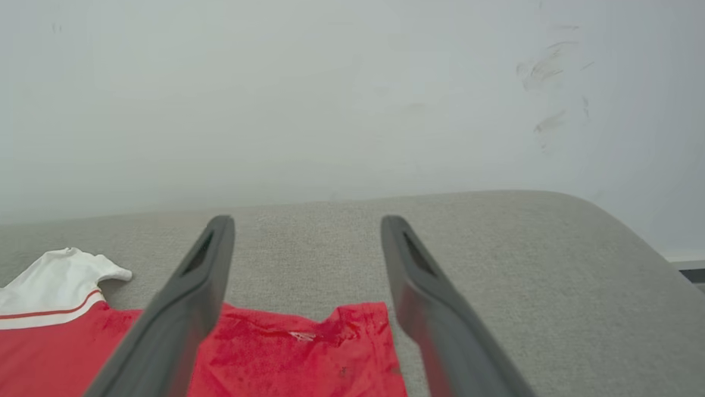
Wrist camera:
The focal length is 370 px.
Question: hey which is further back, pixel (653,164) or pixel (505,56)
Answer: Pixel (653,164)

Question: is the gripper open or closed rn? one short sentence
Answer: The gripper is open.

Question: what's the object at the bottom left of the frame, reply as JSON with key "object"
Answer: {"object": "red and white garment"}

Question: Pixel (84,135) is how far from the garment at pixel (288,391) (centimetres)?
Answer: About 60.6cm

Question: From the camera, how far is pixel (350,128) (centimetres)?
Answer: About 61.7cm

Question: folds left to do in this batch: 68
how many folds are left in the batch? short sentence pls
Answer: There are 68 folds left.

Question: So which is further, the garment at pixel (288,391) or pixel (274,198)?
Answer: Pixel (274,198)

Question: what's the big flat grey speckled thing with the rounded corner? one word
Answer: Table

